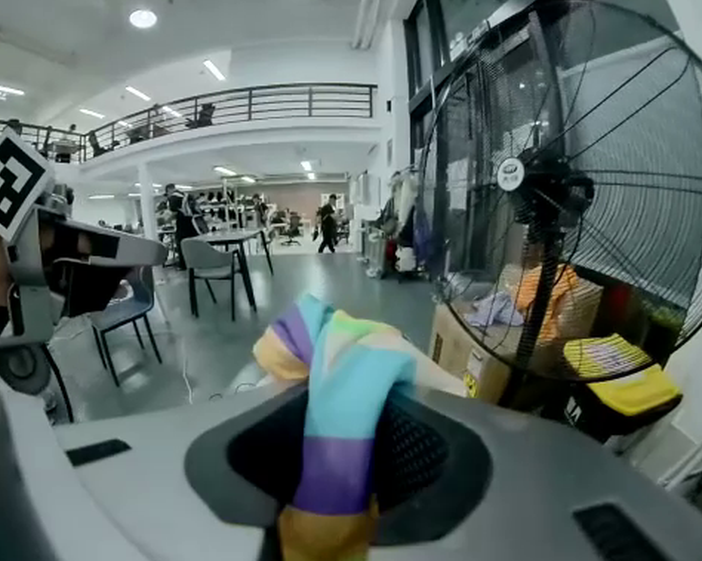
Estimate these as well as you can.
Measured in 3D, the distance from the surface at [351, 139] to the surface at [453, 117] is 2525 mm.
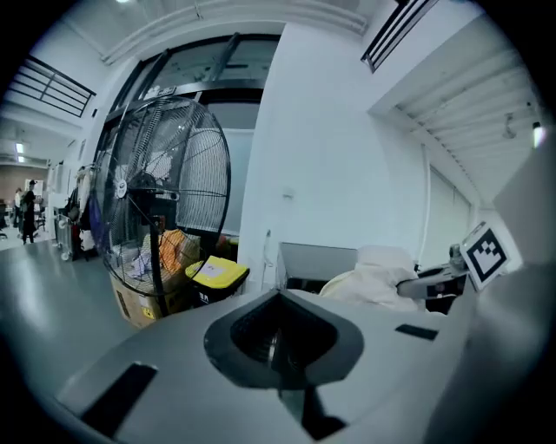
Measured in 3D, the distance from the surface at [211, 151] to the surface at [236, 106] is 743 mm.
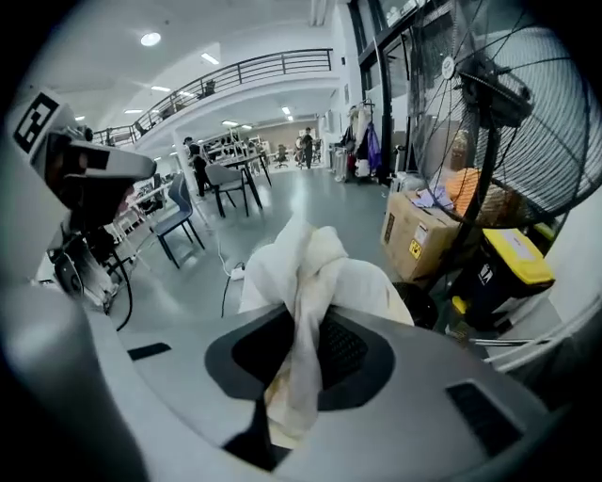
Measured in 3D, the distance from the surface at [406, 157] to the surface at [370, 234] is 1403 mm.
